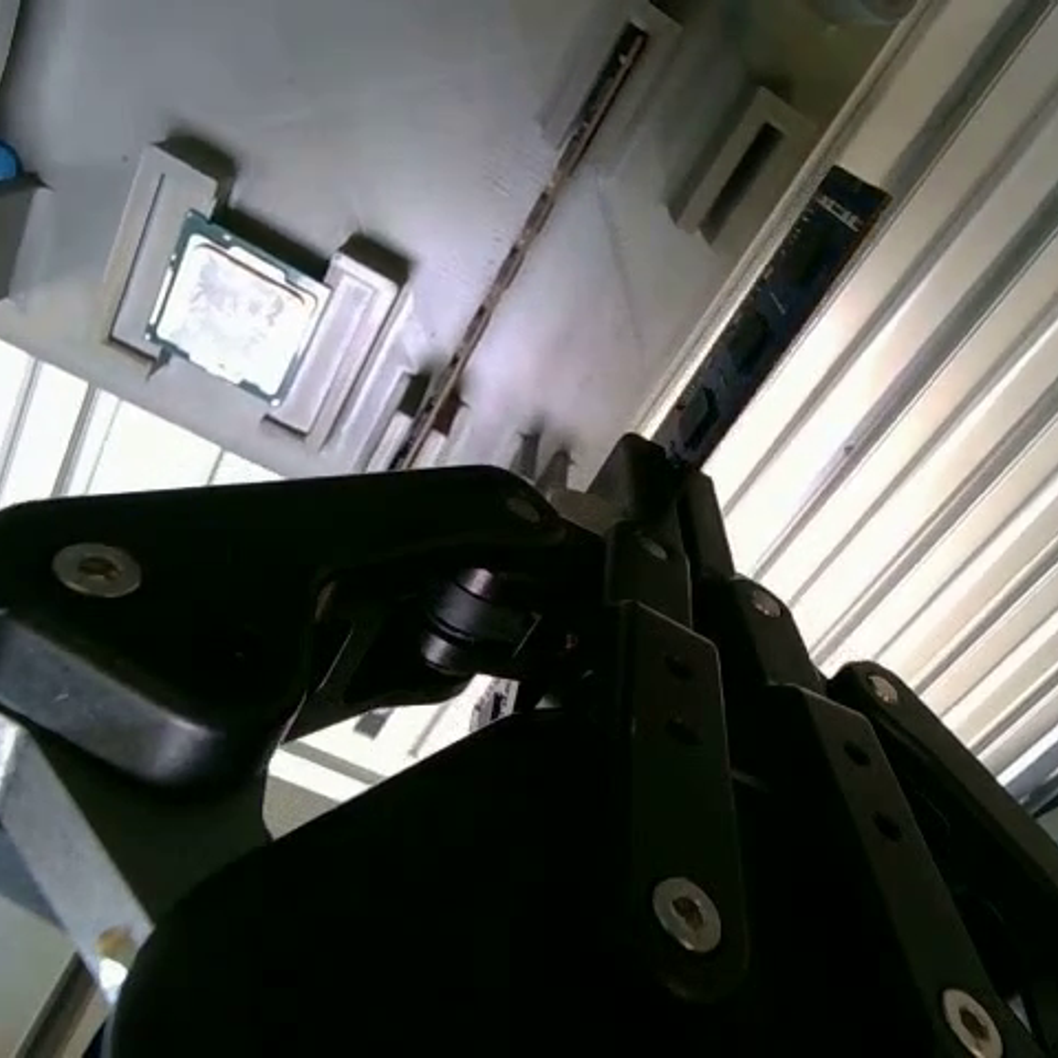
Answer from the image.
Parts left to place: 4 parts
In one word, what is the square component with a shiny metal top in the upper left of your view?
Processor
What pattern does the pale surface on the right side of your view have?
It has parallel ridges or grooves running diagonally.
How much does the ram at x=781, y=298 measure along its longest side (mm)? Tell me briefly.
Estimated 52 millimetres.
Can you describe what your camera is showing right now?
A black robotic gripper is in front of a grey fixture holding computer parts, with a ribbed, light-coloured surface beside it.
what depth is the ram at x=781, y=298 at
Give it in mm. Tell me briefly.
140 millimetres or so.
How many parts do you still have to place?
I still have 4 parts left to place.
